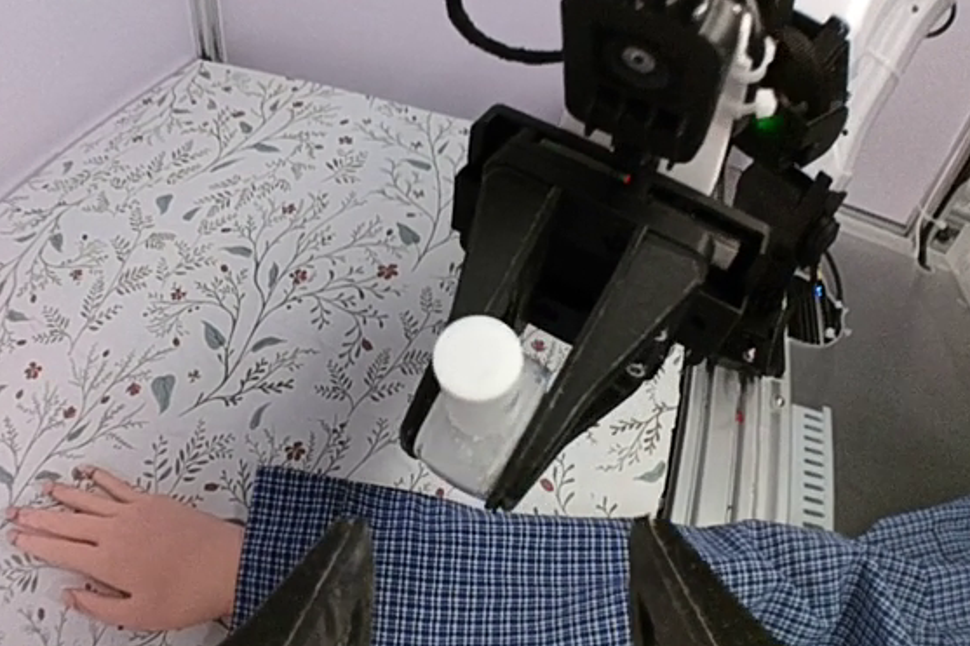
Measured from the camera, the white cylindrical cap at column 479, row 354 is 10.3 cm away.
The width of the white cylindrical cap at column 479, row 354 is 1.5 cm.
